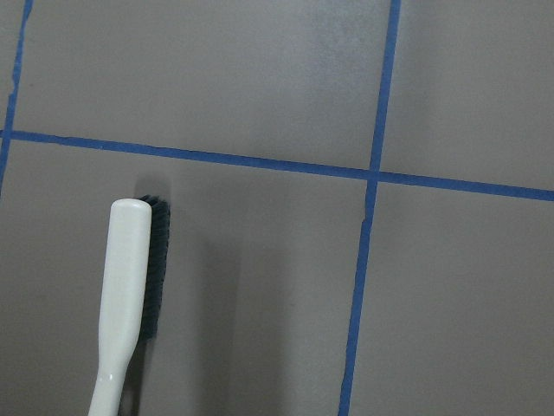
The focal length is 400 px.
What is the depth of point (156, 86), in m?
0.426
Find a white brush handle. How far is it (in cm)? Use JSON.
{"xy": [125, 266], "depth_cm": 36.4}
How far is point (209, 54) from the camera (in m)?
0.421
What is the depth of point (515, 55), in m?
0.387
